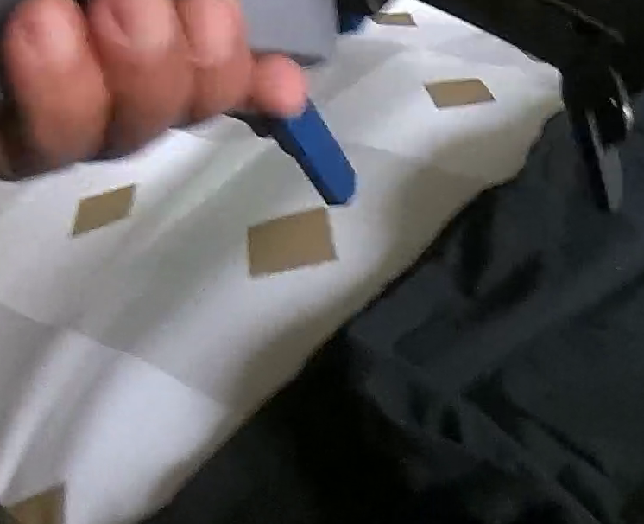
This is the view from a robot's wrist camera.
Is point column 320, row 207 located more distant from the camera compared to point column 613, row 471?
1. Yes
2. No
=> 1.
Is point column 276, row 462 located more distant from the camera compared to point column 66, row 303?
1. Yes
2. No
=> 2.
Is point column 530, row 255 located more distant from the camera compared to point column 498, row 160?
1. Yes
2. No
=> 2.
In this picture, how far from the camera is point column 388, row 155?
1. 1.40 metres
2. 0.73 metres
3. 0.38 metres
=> 3.
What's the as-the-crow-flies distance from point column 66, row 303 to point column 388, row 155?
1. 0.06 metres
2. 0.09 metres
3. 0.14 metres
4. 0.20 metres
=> 4.
